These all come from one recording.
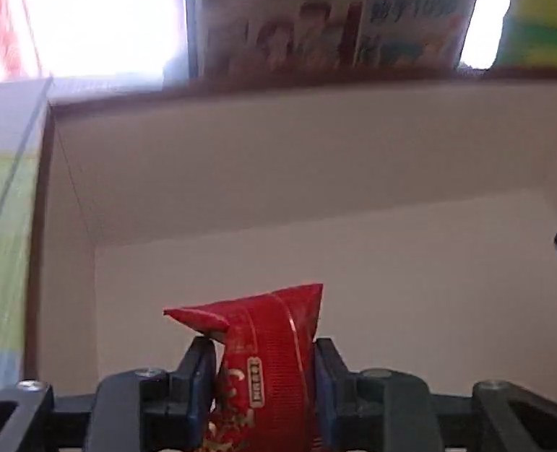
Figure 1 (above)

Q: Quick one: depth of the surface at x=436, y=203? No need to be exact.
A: About 38 cm.
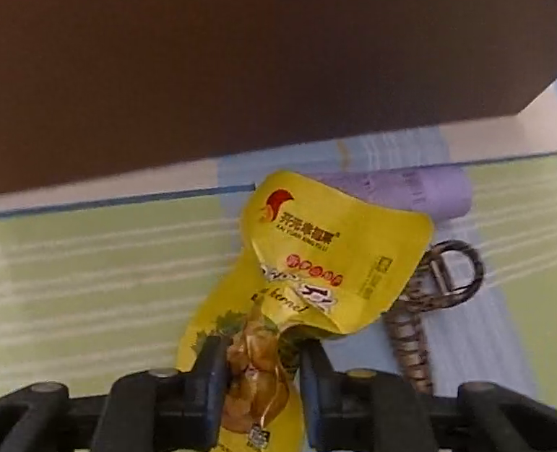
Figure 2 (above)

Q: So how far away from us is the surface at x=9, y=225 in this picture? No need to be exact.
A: About 21 cm.
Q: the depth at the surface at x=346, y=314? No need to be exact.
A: About 15 cm.
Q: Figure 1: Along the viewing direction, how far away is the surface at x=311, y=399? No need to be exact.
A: About 12 cm.
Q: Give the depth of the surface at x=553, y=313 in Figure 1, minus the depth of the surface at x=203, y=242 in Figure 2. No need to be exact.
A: 8 cm.
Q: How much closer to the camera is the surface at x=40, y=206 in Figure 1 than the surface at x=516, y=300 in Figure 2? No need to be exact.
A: 8 cm.
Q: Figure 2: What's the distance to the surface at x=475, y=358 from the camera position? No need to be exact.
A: About 26 cm.
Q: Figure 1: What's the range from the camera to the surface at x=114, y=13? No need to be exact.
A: About 129 cm.
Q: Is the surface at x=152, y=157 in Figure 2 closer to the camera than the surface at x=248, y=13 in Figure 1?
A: Yep.
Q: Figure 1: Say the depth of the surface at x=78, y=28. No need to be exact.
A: About 128 cm.
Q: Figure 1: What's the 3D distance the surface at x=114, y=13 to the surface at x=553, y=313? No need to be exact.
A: About 131 cm.
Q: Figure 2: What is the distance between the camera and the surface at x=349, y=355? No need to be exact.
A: About 24 cm.
